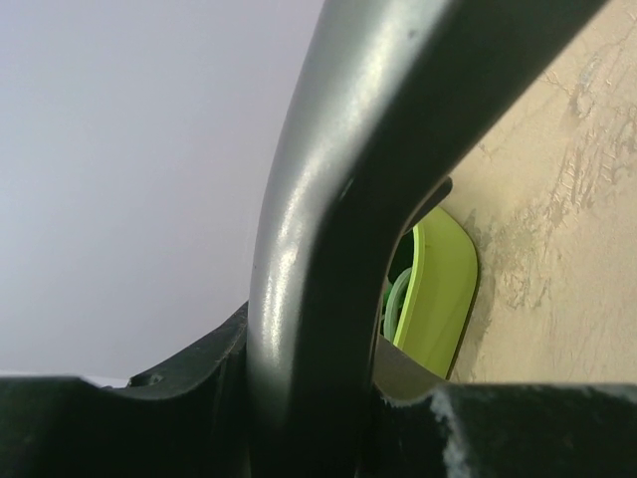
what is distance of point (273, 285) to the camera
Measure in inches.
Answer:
2.6 in
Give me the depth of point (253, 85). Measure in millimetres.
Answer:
585 mm
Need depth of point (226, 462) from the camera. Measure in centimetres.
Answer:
7.0 cm
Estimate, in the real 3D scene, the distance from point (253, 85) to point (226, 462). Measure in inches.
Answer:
23.3 in
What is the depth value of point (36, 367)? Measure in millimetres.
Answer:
626 mm
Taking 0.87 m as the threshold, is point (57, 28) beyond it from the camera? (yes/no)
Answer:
no
